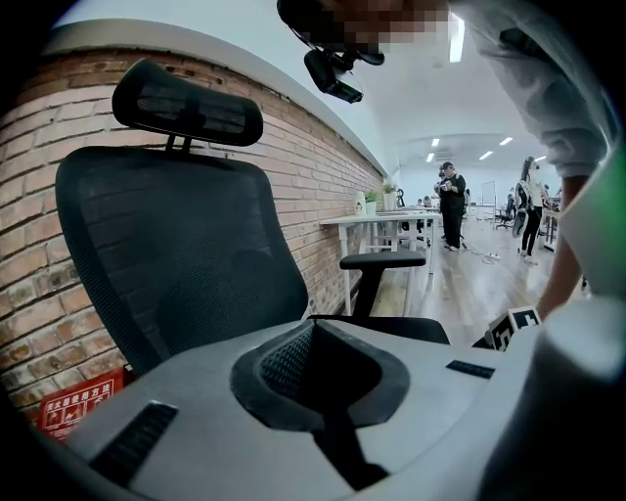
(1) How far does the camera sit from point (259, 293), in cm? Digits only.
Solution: 35.2
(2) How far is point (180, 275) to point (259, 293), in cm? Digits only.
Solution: 18.5
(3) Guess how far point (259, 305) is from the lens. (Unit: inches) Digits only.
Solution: 13.6
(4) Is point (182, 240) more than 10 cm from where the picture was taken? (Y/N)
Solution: Y
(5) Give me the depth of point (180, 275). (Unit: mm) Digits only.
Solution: 222
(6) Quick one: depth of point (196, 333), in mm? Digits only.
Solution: 214
